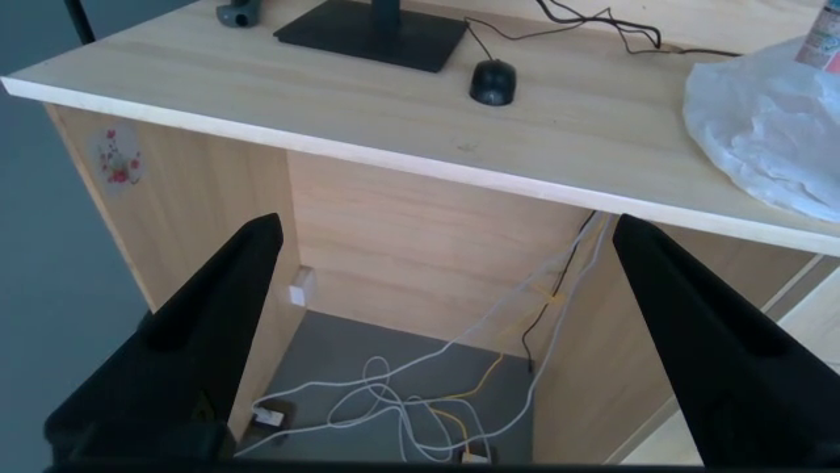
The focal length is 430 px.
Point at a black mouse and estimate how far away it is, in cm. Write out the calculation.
Pixel: (494, 76)
Edge pixels: (472, 78), (515, 86)
Apparent size = √((515 - 472)² + (86 - 78)²) = 44 px
Actual size ≈ 4.7 cm
Depth = focal length · actual size / apparent size = 430 · 4.7 / 44 = 45.9 cm
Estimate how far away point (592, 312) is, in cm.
87.0
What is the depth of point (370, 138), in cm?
38.9
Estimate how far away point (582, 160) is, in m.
0.40
